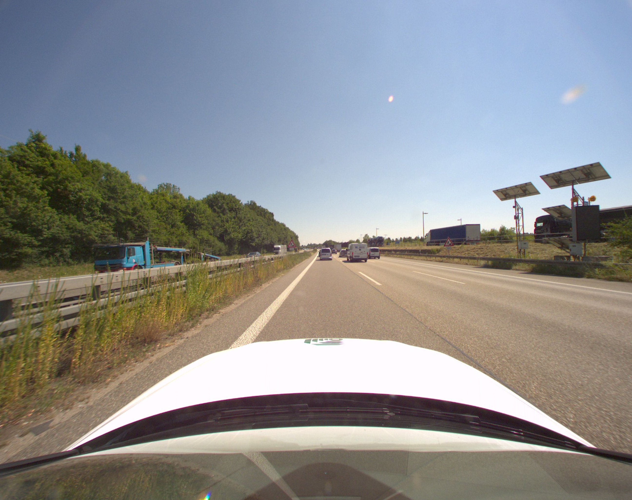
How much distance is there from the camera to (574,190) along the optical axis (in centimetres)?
1483

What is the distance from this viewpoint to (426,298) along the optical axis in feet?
23.9

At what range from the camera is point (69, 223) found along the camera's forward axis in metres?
25.0

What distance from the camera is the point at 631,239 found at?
47.4ft

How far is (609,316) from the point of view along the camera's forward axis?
203 inches

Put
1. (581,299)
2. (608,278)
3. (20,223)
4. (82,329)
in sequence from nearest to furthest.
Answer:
(82,329), (581,299), (608,278), (20,223)

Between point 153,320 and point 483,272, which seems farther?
point 483,272

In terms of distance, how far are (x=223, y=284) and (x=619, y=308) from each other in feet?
34.8

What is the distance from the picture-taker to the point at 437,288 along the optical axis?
923cm

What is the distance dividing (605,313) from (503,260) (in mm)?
14066

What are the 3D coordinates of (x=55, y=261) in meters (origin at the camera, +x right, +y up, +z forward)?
(-26.93, -1.30, 24.05)

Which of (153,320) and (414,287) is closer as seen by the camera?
(153,320)

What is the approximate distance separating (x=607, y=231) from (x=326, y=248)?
25.2 meters

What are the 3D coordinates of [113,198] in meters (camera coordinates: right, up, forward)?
(-27.61, 6.57, 31.54)

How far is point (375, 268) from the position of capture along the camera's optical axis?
18900mm

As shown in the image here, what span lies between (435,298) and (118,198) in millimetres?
40116

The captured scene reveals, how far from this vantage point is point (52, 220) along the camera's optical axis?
23.5 m

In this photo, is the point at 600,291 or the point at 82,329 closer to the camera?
the point at 82,329

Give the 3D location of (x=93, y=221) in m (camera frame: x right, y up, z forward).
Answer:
(-28.04, 3.33, 29.19)

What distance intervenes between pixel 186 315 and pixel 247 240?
76.6 meters

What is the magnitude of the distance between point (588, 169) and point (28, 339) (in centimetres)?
2294

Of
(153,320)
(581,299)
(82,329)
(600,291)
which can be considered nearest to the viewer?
(82,329)

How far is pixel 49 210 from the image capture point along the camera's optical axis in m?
23.1
